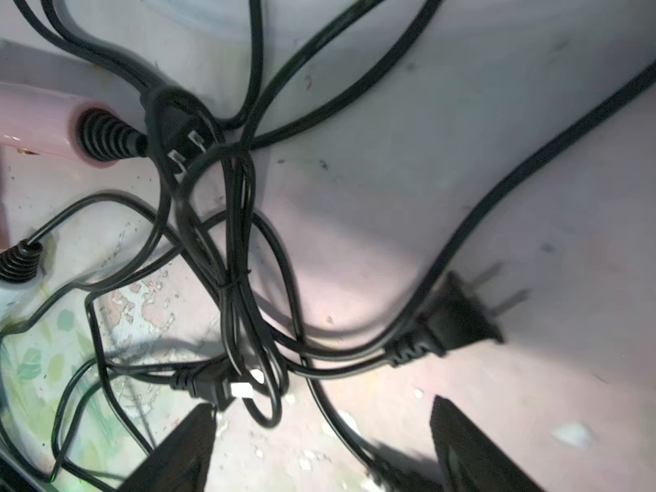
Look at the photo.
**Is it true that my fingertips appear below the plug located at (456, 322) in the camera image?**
Yes

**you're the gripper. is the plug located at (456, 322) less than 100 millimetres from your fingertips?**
Yes

